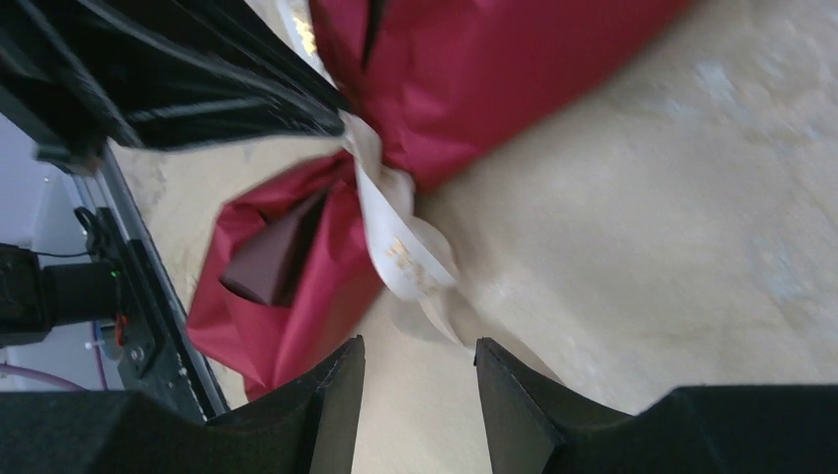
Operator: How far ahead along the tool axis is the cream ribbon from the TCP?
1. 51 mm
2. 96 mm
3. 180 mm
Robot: 1
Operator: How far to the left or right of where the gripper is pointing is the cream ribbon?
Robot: 4 mm left
